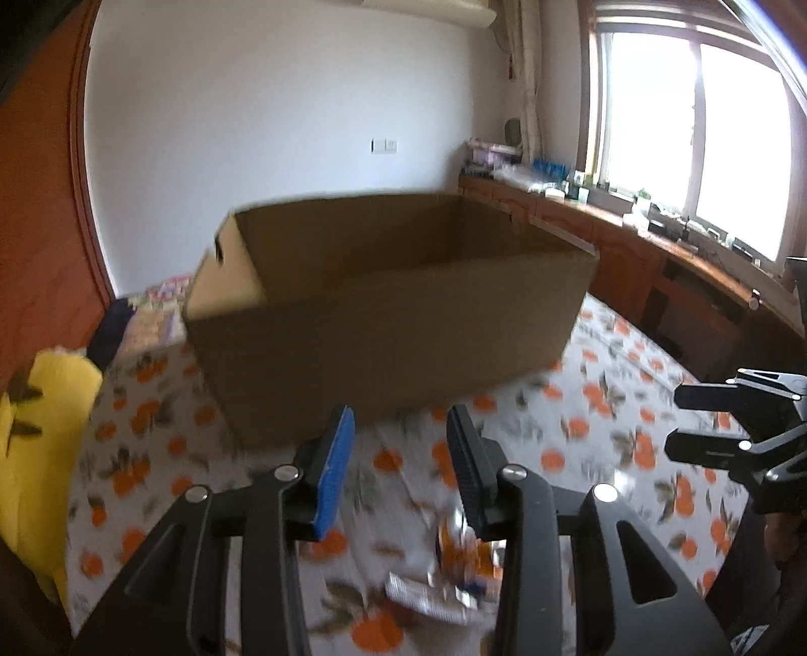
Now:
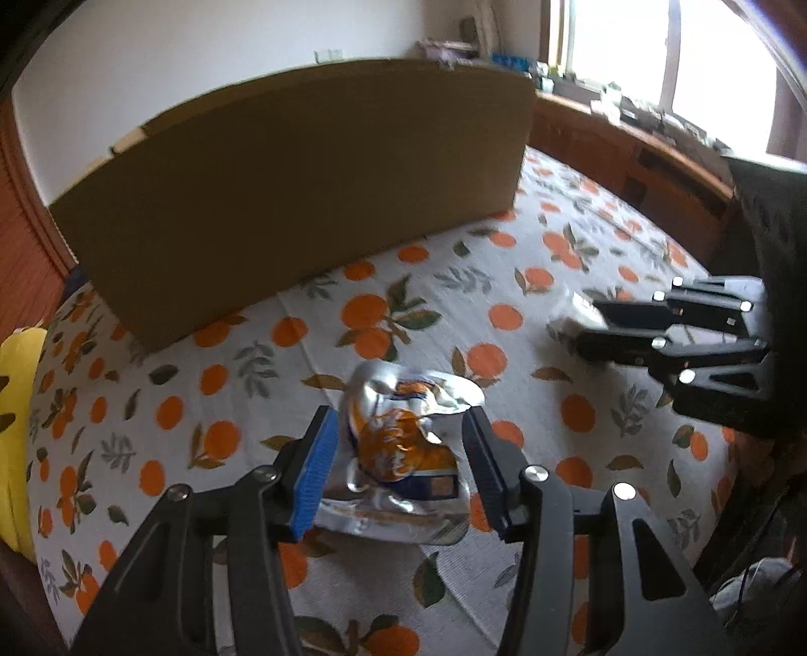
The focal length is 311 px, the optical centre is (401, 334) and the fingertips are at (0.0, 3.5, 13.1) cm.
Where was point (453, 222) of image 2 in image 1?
[515, 374]
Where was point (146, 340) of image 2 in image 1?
[244, 437]
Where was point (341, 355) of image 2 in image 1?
[433, 486]
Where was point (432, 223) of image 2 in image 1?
[500, 376]
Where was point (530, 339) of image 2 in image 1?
[569, 479]
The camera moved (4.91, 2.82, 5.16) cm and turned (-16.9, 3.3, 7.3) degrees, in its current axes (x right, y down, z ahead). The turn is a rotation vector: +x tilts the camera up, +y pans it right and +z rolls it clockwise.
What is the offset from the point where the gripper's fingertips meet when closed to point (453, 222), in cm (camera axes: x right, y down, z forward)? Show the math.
Same point in image 1: (515, 374)
Lens distortion: too large to triangulate
Depth ≈ 21.9 cm
Right of the camera ≈ 3.9 cm
Down from the camera ≈ -8.4 cm
From the fingertips = (right, down, depth) − fingertips = (3.9, -8.4, 21.9) − (0.0, 3.5, 13.1) = (3.9, -11.9, 8.8) cm
Would the fingertips close on that exact spot? no
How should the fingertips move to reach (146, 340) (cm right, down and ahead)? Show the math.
Same point in image 1: (244, 437)
Lens distortion: too large to triangulate
Depth ≈ 14.5 cm
Right of the camera ≈ -15.9 cm
Down from the camera ≈ 0.4 cm
From the fingertips = (right, down, depth) − fingertips = (-15.9, 0.4, 14.5) − (0.0, 3.5, 13.1) = (-15.9, -3.1, 1.4) cm
Would the fingertips close on that exact spot? no
